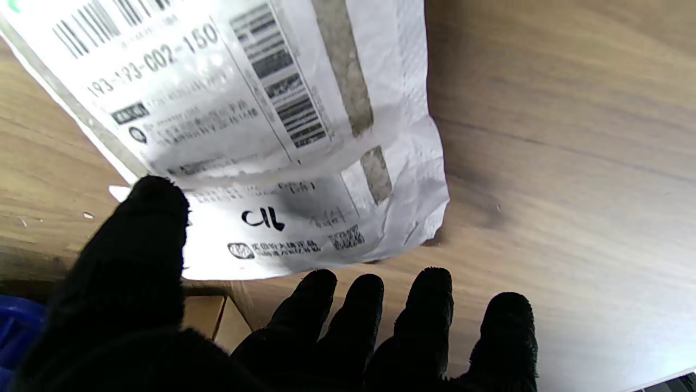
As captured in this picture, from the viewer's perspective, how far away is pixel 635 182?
0.447ft

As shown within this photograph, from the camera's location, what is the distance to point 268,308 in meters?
0.223

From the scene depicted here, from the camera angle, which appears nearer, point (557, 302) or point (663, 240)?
point (663, 240)

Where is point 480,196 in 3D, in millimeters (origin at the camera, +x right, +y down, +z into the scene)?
(70, -2, 142)

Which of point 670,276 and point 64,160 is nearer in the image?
point 64,160

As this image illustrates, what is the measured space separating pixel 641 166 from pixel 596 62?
6.4cm

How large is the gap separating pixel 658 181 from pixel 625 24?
0.085 meters

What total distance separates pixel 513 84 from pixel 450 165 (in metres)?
0.039

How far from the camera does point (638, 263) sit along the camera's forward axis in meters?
0.179

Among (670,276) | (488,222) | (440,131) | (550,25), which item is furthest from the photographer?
(670,276)

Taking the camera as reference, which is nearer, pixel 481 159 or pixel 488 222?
pixel 481 159

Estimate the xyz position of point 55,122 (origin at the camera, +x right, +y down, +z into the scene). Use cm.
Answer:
(-11.3, -3.2, 11.9)

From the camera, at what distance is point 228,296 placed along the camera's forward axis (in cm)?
21.2

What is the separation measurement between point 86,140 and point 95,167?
0.015m

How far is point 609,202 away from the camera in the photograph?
0.144 m

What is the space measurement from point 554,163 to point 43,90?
0.209 meters

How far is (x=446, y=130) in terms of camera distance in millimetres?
120

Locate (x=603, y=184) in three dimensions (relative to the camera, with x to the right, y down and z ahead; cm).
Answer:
(12.6, -0.8, 13.7)

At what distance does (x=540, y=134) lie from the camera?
0.394 feet

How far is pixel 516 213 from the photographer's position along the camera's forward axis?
0.150 meters

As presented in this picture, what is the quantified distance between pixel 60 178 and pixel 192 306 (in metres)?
0.112

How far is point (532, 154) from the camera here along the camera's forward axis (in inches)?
5.00

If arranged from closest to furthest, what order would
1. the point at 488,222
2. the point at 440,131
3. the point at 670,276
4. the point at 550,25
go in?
the point at 550,25 < the point at 440,131 < the point at 488,222 < the point at 670,276
